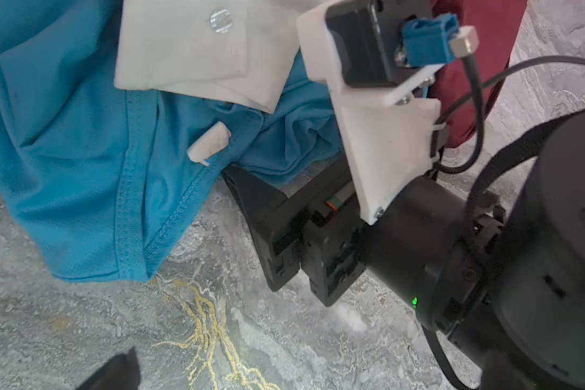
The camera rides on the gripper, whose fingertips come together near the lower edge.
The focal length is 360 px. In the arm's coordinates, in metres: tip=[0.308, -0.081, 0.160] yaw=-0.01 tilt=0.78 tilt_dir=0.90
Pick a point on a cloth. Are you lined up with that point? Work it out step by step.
Cloth: pixel (67, 139)
Going straight down, the gripper lands at: (180, 281)
Gap right in the picture ≈ -0.061 m
Gap up in the picture ≈ 0.070 m
Picture right, in the arm's axes = (cos(yaw), sin(yaw)) = (cos(-0.01), sin(-0.01)) = (1.000, -0.010)
Picture up, in the arm's axes = (-sin(yaw), cos(yaw)) = (0.010, 1.000)
Move = gap right * picture right + gap up * picture up = -0.061 * (1.000, -0.010) + 0.070 * (0.010, 1.000) = (-0.060, 0.071) m
Goal = tip + move = (0.308, -0.081) + (-0.060, 0.071) = (0.248, -0.010) m
Distance to move = sqrt((-0.060)^2 + 0.071^2) = 0.093 m
Lined up (within 0.02 m)? 0.093 >= 0.02, so no
